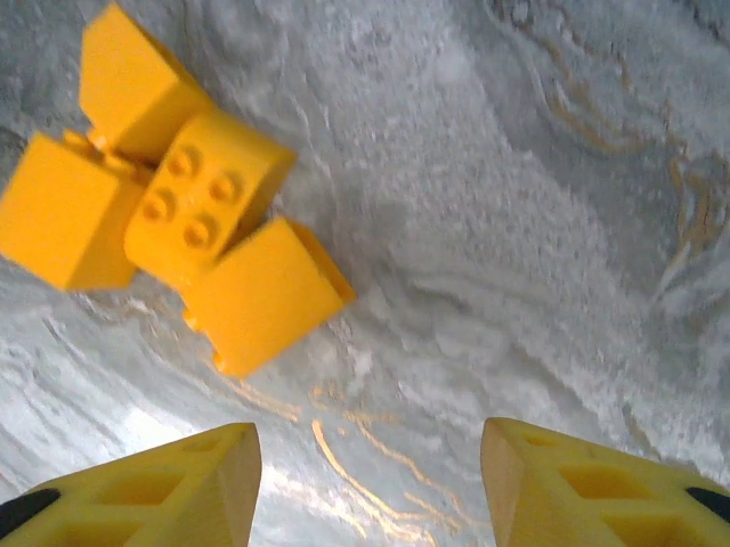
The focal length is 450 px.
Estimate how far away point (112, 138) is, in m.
0.131
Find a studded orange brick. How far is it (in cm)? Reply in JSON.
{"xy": [219, 177], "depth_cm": 13.8}
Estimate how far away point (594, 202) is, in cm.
14.6
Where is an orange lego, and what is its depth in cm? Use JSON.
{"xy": [277, 285], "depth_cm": 12.5}
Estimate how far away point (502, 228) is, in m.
0.150
